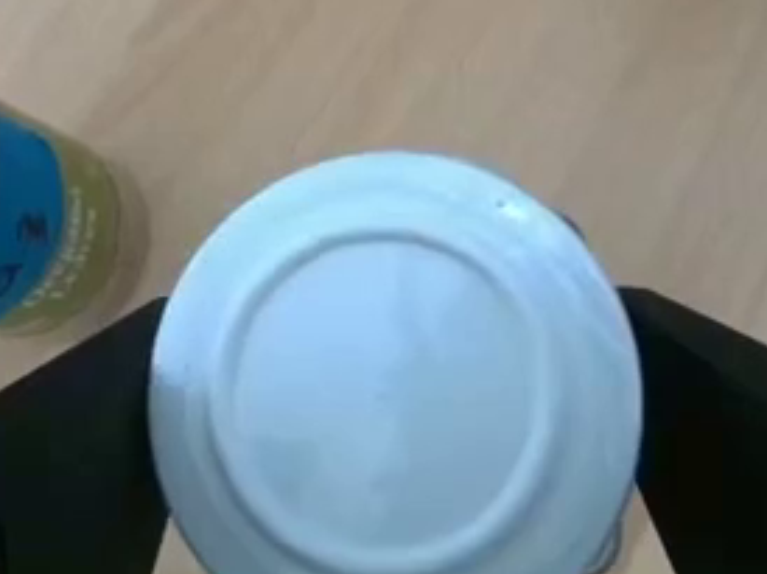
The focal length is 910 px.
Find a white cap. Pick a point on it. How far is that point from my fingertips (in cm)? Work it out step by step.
Where the fingertips would meet: pixel (410, 341), depth: about 11.0 cm
White cap: pixel (396, 385), depth: about 8.0 cm
Ahead = object depth - fingertip depth = 8.0 - 11.0 = -3.0 cm
Right of the fingertips: about -0.4 cm
Down from the fingertips: about -0.1 cm
Distance = sqrt(ahead^2 + right^2 + down^2) = sqrt((-3.0)^2 + (-0.4)^2 + (-0.1)^2) = 3.0 cm
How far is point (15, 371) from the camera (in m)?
0.206
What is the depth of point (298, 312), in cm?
8.2
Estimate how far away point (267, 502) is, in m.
0.078
